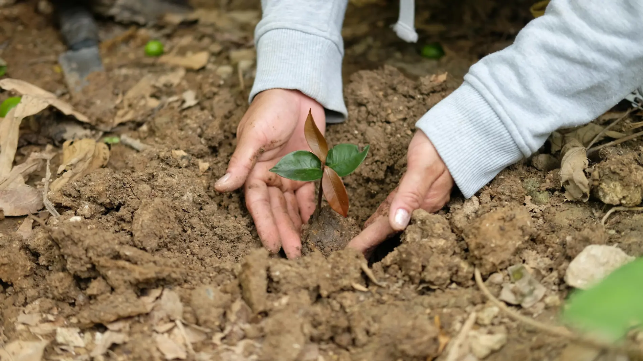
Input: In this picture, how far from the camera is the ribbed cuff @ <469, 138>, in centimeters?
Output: Its depth is about 60.1 cm.
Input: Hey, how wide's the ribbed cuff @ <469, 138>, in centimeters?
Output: About 9.0 cm.
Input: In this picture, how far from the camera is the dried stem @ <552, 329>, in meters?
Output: 0.475 m.
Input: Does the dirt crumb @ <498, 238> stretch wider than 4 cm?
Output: Yes
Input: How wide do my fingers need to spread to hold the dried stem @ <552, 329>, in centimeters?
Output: 0.6 cm
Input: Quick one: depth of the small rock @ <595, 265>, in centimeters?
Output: Depth: 51.2 cm.
